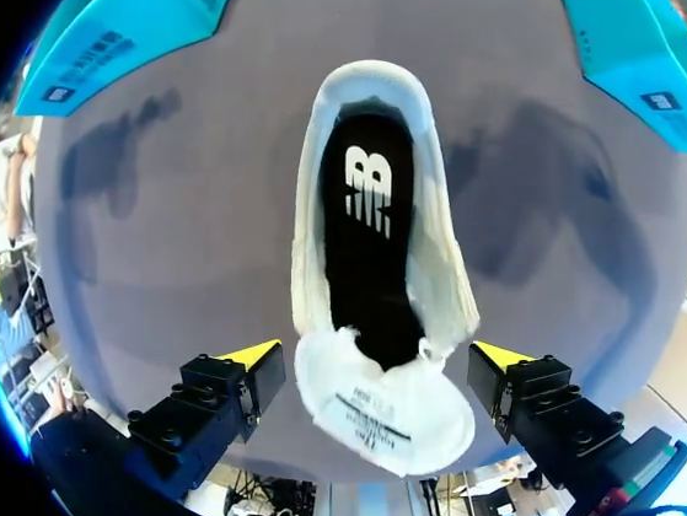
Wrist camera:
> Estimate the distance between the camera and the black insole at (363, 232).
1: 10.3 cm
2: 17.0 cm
2
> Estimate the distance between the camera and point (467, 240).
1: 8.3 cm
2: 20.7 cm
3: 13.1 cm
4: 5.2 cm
2
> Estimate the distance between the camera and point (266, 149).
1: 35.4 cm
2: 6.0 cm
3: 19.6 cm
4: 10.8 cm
3
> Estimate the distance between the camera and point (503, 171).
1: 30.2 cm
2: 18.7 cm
2
